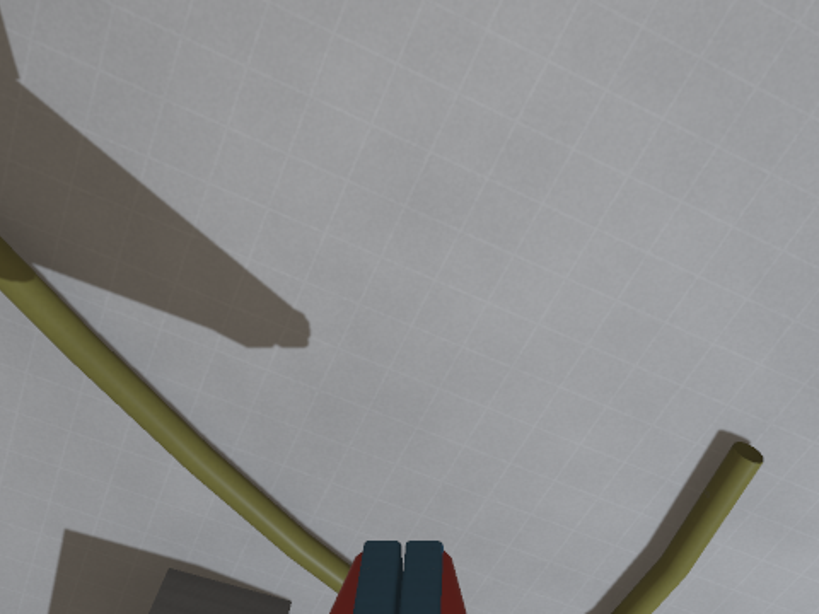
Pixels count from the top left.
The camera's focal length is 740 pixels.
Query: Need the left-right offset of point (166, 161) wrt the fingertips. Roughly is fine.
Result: left: 41 mm
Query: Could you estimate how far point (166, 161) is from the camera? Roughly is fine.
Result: 123 mm
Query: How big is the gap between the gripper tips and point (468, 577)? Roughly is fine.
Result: 61 mm
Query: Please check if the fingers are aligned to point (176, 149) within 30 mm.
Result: no
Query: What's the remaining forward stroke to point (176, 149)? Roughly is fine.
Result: 38 mm
